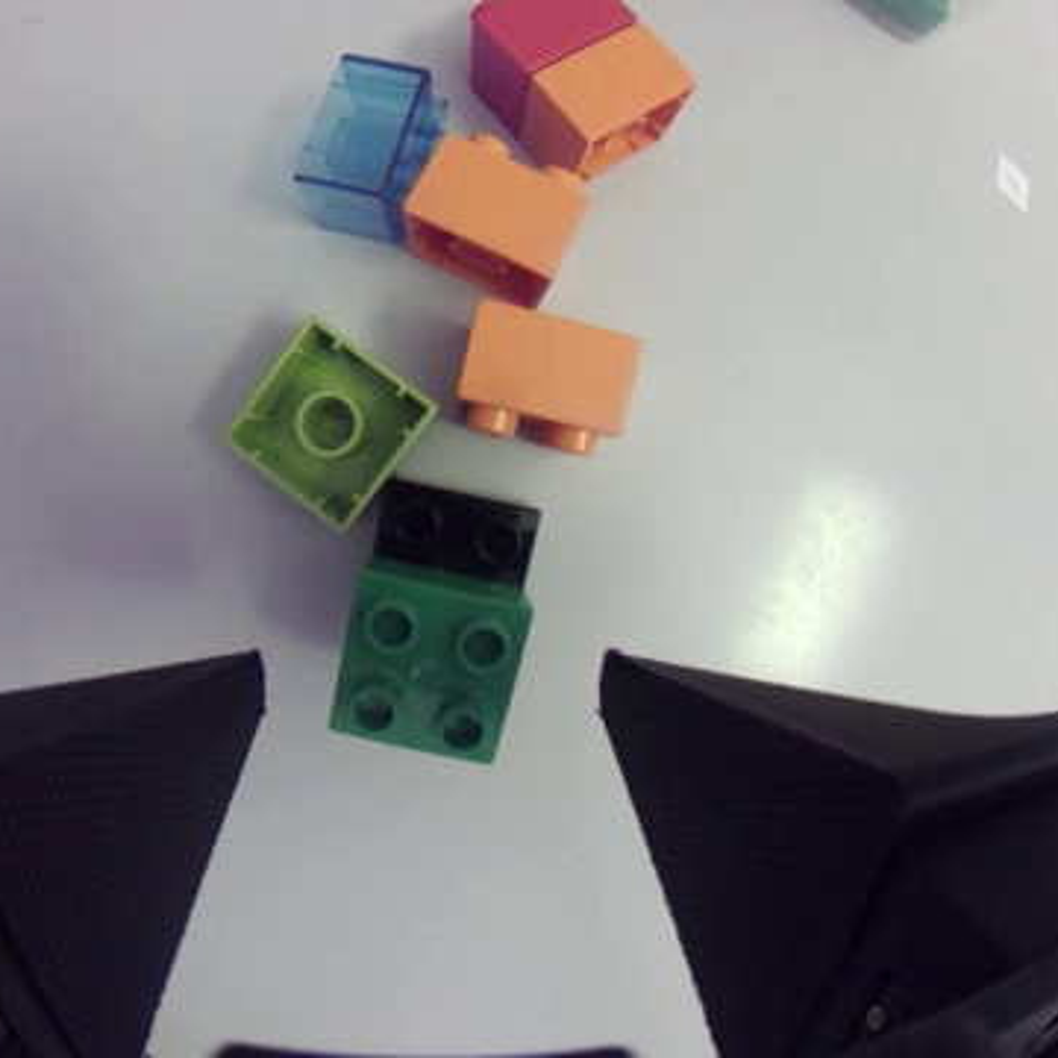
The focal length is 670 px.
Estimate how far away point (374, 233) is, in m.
0.142
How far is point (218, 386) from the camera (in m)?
0.151
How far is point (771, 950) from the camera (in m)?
0.055
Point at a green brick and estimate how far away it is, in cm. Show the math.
Pixel: (430, 671)
Endpoints: (346, 642), (515, 680)
Apparent size = sqrt((515 - 346)^2 + (680 - 642)^2) = 173 px
Physical size: about 3.1 cm
Depth = focal length * physical size / apparent size = 670 * 3.1 / 173 = 12.0 cm
